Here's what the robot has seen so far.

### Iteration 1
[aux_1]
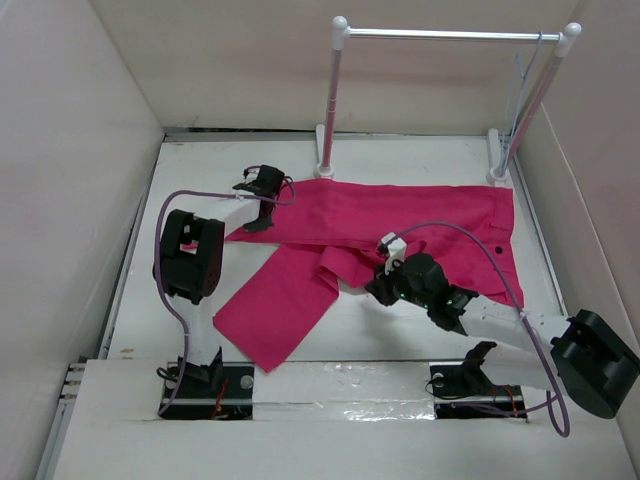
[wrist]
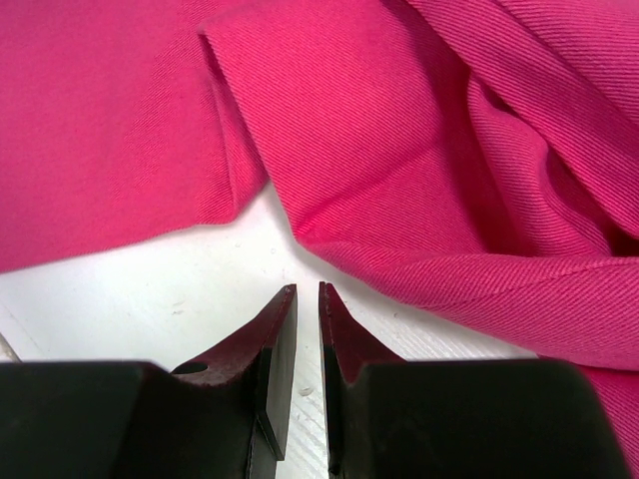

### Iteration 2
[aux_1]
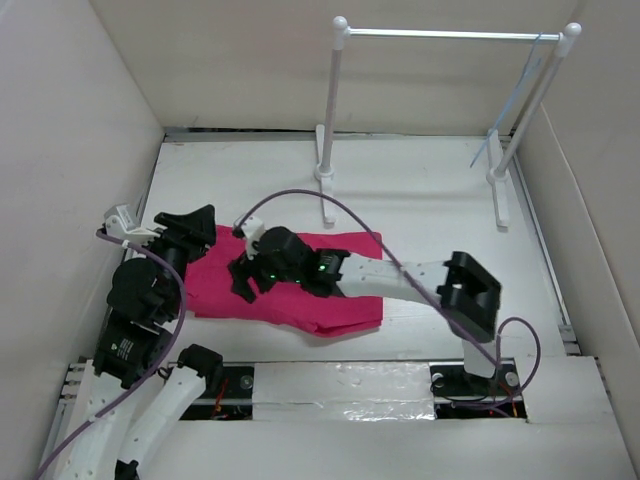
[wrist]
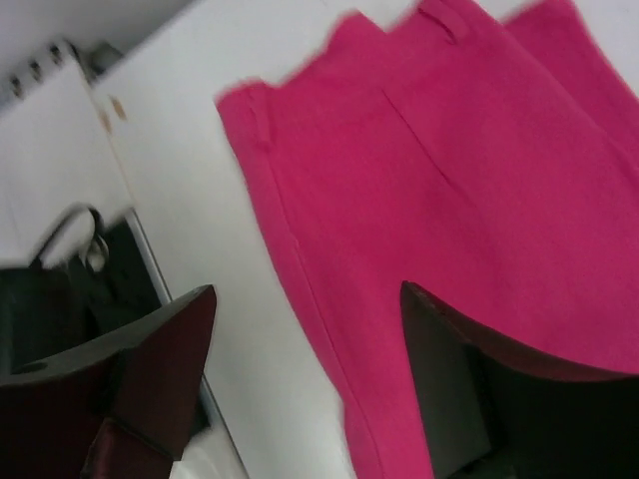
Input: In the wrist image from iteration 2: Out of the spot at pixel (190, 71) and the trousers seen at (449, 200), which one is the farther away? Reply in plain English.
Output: Between the spot at pixel (190, 71) and the trousers seen at (449, 200), the more distant from the lens is the spot at pixel (190, 71).
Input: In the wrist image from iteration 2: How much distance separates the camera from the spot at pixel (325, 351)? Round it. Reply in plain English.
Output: The depth of the spot at pixel (325, 351) is 28 cm.
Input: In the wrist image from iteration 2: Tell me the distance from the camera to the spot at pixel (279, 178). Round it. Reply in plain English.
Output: The distance between the camera and the spot at pixel (279, 178) comes out to 31 cm.
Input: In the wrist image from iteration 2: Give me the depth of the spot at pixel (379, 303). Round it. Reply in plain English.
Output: The spot at pixel (379, 303) lies at roughly 28 cm from the camera.
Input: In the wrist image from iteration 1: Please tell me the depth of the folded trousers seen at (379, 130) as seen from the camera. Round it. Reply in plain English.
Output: Seen from the camera, the folded trousers seen at (379, 130) lie at a depth of 17 cm.
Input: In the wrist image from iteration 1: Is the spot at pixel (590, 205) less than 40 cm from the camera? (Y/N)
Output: Y.
